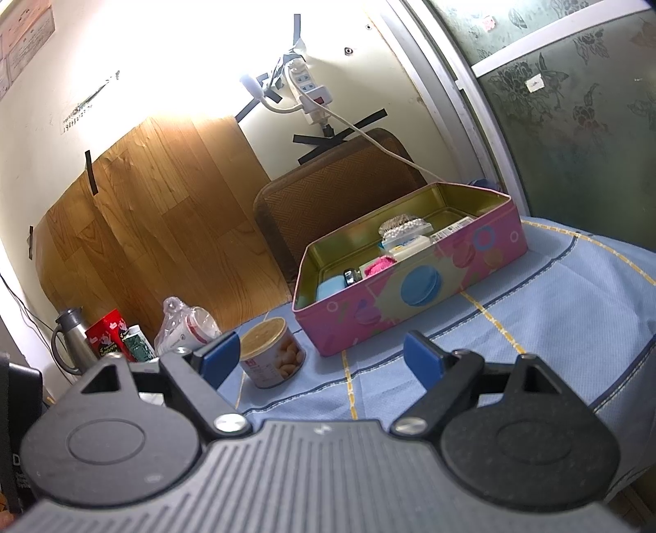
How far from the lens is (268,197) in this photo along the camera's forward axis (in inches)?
24.50

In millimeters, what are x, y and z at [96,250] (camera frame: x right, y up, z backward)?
(-584, 25, -627)

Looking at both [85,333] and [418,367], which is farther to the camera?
[85,333]

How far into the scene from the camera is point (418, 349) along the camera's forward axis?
11.8 centimetres

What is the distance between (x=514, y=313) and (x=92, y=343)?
0.811 m

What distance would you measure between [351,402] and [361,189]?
0.467 m

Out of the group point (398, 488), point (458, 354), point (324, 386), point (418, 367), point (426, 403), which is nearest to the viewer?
point (398, 488)

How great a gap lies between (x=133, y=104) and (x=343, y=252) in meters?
0.623

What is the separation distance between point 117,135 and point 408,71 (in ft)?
2.353

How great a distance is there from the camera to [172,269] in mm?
663

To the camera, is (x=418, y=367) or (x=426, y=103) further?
(x=426, y=103)

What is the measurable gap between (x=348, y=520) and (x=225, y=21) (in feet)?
2.749

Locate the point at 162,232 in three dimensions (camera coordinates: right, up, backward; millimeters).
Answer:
(-375, 65, -639)

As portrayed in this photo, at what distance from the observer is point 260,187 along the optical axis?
2.089ft

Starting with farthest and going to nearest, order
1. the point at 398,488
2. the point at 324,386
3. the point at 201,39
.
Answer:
the point at 201,39, the point at 324,386, the point at 398,488

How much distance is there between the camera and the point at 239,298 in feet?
2.257

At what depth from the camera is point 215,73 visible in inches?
22.37

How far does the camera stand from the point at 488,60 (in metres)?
0.359

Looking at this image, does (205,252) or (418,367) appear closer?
(418,367)

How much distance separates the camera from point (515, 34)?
0.879 ft

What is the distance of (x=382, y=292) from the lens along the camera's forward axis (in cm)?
32.1

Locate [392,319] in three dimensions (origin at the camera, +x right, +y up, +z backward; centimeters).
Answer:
(7.9, -6.6, -33.1)

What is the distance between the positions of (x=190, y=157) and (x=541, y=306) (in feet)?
2.229
